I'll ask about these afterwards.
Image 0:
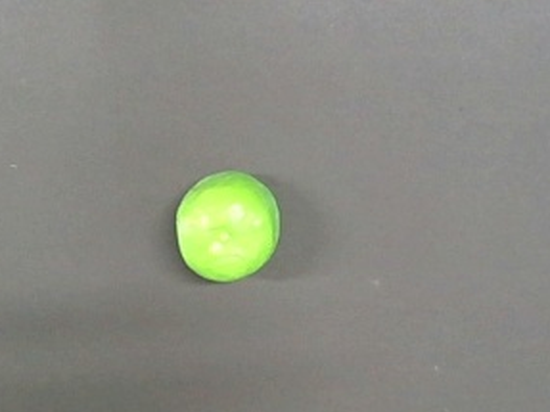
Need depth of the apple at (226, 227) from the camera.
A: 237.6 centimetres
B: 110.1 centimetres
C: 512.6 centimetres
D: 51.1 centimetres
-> D
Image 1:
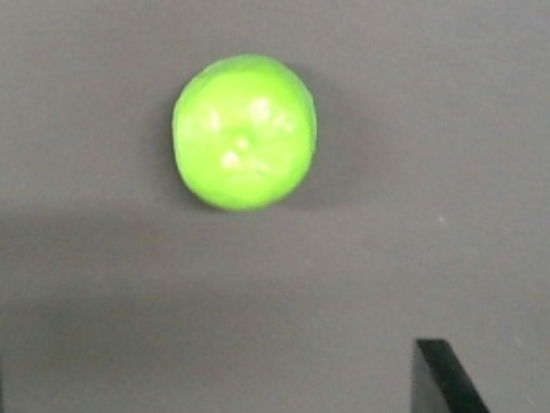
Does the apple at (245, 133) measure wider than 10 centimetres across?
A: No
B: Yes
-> A
